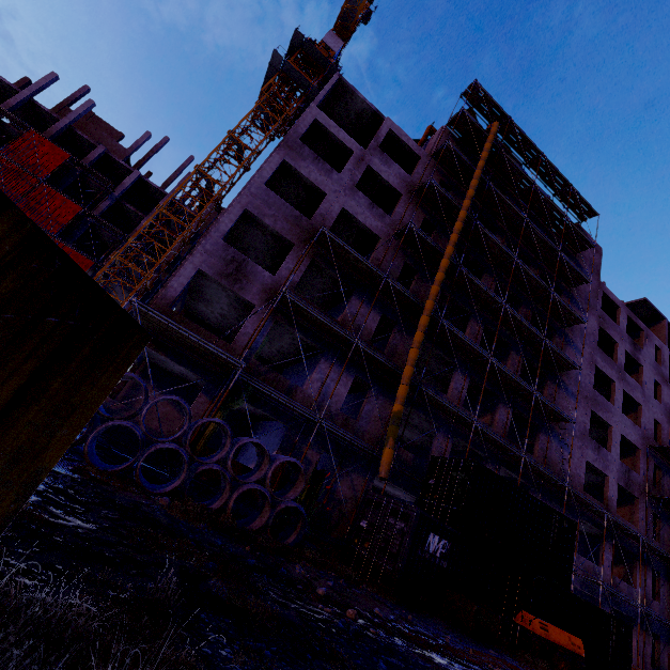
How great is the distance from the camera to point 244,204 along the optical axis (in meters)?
16.6

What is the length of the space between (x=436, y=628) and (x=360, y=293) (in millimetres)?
13953

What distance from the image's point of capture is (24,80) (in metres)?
38.7

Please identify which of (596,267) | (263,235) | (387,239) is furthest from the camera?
(596,267)

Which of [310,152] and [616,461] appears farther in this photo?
[616,461]

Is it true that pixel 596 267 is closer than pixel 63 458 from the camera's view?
No

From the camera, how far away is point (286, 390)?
1549cm

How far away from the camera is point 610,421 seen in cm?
2700

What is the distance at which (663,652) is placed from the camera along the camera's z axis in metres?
23.5

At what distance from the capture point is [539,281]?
78.7 ft

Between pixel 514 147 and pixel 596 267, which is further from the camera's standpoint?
pixel 596 267

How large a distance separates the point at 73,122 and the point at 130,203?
9038 mm

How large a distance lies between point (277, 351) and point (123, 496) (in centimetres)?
1459

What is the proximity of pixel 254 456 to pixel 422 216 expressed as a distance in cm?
1786

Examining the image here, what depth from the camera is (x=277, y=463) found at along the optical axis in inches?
392

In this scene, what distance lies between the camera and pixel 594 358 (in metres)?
28.0

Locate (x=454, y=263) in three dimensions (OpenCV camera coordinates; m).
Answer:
(7.01, -4.20, 20.12)

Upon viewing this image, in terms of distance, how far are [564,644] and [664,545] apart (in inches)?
988

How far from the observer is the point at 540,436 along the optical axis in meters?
22.8

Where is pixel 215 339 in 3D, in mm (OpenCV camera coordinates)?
(-5111, 181, 14559)

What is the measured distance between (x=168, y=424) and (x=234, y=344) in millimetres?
8923

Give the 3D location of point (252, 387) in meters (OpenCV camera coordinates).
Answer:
(-3.46, 2.20, 14.32)

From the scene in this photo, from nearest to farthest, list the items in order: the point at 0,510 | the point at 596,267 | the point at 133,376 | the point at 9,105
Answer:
the point at 0,510 → the point at 133,376 → the point at 596,267 → the point at 9,105
